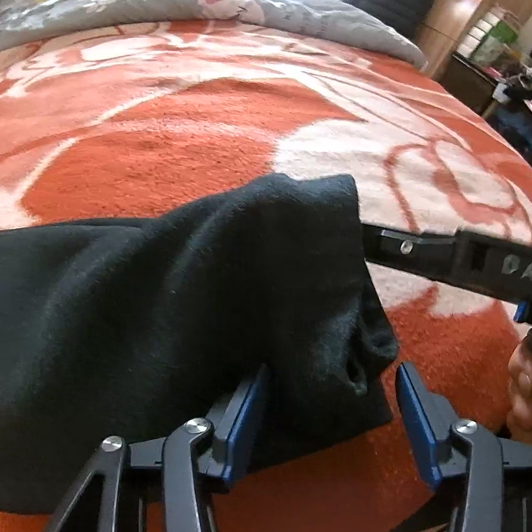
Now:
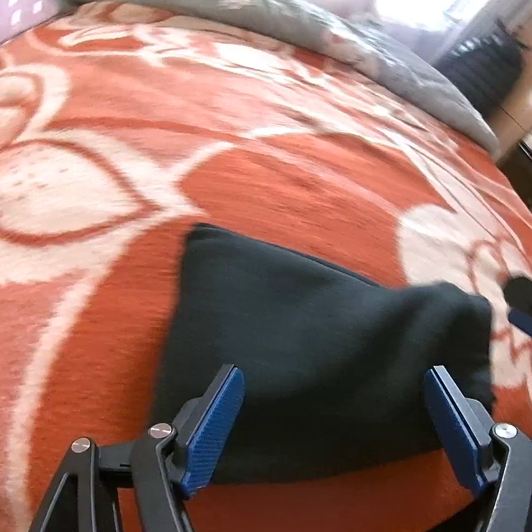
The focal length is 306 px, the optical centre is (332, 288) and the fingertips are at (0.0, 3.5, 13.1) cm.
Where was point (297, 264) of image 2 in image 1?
[63, 237]
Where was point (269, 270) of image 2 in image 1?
[38, 255]
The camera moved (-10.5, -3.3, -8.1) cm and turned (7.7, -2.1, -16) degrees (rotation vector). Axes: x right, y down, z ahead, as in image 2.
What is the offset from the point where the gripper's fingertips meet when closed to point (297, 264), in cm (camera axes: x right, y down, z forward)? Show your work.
Match in image 1: (63, 237)
Lens distortion: too large to triangulate
Depth by eye ≈ 19.5 cm
Right of the camera = (x − centre x) × depth ÷ focal length = (297 − 332) × 19.5 ÷ 306 = -2.2 cm
Down from the camera = (y − centre y) × depth ÷ focal length = (264 − 288) × 19.5 ÷ 306 = -1.5 cm
From the fingertips = (right, down, depth) − fingertips = (-2.2, -1.5, 19.5) − (0.0, 3.5, 13.1) = (-2.2, -5.0, 6.4) cm
Between the fingers? no
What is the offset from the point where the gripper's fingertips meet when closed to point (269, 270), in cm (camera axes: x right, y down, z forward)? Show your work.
Match in image 1: (38, 255)
Lens distortion: too large to triangulate
Depth by eye ≈ 18.4 cm
Right of the camera = (x − centre x) × depth ÷ focal length = (269 − 332) × 18.4 ÷ 306 = -3.8 cm
Down from the camera = (y − centre y) × depth ÷ focal length = (270 − 288) × 18.4 ÷ 306 = -1.1 cm
From the fingertips = (right, down, depth) − fingertips = (-3.8, -1.1, 18.4) − (0.0, 3.5, 13.1) = (-3.8, -4.6, 5.3) cm
Between the fingers? no
